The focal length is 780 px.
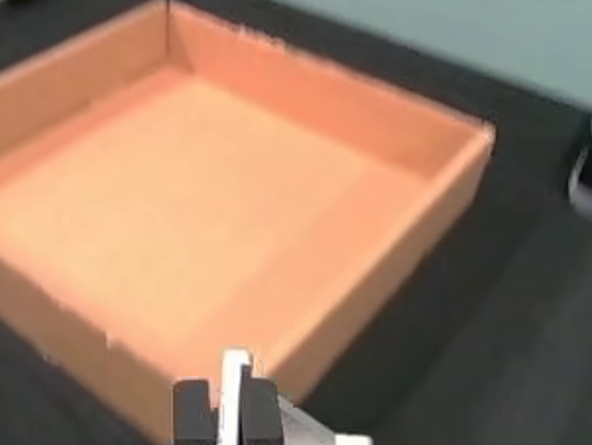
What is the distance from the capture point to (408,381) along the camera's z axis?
0.306m

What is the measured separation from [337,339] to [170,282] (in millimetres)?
75

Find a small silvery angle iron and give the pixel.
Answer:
(229, 382)

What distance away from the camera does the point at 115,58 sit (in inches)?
16.41

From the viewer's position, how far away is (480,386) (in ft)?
1.013

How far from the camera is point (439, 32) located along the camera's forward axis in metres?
0.802

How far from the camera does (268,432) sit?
14.8cm

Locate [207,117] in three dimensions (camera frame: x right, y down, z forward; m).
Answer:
(-0.048, -0.058, 0.421)

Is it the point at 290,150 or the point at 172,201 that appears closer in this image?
the point at 172,201

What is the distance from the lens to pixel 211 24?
42.6 cm

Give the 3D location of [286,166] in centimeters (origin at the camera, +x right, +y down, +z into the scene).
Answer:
(-0.6, -2.9, 39.6)

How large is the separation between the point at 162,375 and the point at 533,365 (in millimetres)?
152

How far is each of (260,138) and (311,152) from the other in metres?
0.028

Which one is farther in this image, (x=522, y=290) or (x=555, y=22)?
(x=555, y=22)

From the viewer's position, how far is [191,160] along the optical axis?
1.278 feet

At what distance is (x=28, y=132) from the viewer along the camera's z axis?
0.381 metres

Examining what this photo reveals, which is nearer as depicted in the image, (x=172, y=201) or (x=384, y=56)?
(x=172, y=201)

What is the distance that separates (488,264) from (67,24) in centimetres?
30.4
